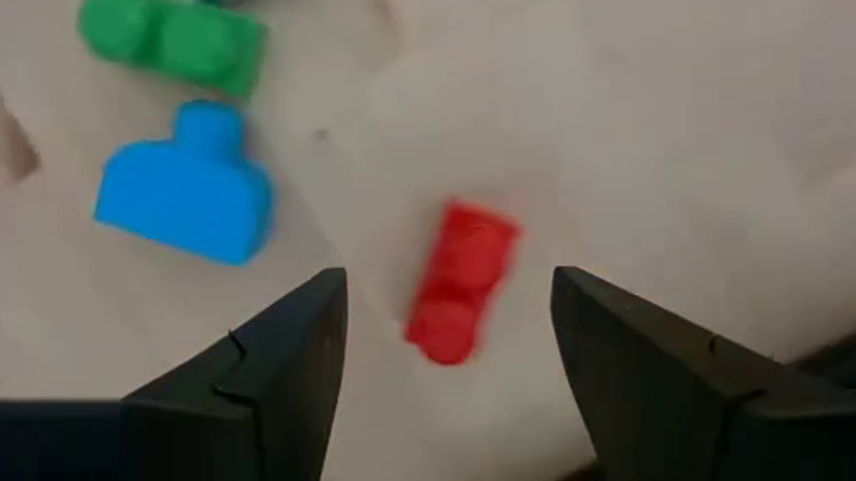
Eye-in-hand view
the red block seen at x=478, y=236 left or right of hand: right
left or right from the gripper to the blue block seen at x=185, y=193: left
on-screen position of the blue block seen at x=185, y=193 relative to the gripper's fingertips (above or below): above
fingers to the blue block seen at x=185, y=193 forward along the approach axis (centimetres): 10.5
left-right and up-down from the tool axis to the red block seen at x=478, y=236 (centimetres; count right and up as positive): (2.3, -3.7)
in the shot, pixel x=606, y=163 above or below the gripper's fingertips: above
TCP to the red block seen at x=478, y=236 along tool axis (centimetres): 10.4
